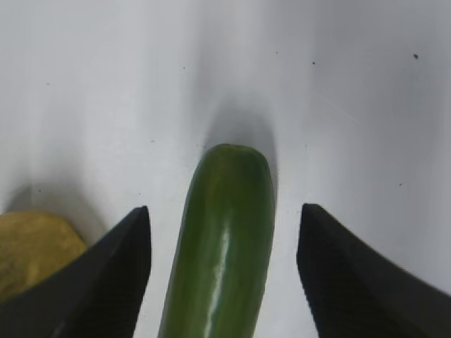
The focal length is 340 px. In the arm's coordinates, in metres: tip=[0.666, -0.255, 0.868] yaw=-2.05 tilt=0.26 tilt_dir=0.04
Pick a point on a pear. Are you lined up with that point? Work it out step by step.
Pear: pixel (32, 251)
Spot straight below the gripper: (231, 201)
Gap right in the image ≈ -0.090 m
Gap up in the image ≈ -0.024 m
Image right, in the arm's axes = (cos(yaw), sin(yaw)) = (cos(-2.05), sin(-2.05)) = (-0.461, -0.887)
Image up, in the arm's axes = (-sin(yaw), cos(yaw)) = (0.887, -0.461)
Move = gap right × image right + gap up × image up = -0.090 × (-0.461, -0.887) + (-0.024) × (0.887, -0.461) = (0.020, 0.091) m
Target = tip + move = (0.666, -0.255) + (0.020, 0.091) = (0.686, -0.164) m
Length of the move = √(0.020² + 0.091²) = 0.093 m
Lined up (within 0.02 m)? 0.093 ≥ 0.02, so no
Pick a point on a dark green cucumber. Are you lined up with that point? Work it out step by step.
Dark green cucumber: pixel (224, 246)
Spot straight below the gripper: (231, 201)
Gap right in the image ≈ -0.002 m
Gap up in the image ≈ -0.019 m
Image right, in the arm's axes = (cos(yaw), sin(yaw)) = (cos(-2.05), sin(-2.05)) = (-0.461, -0.887)
Image up, in the arm's axes = (-sin(yaw), cos(yaw)) = (0.887, -0.461)
Move = gap right × image right + gap up × image up = -0.002 × (-0.461, -0.887) + (-0.019) × (0.887, -0.461) = (-0.016, 0.011) m
Target = tip + move = (0.666, -0.255) + (-0.016, 0.011) = (0.650, -0.244) m
Length of the move = √((-0.016)² + 0.011²) = 0.019 m
Lined up (within 0.02 m)? 0.019 < 0.02, so yes
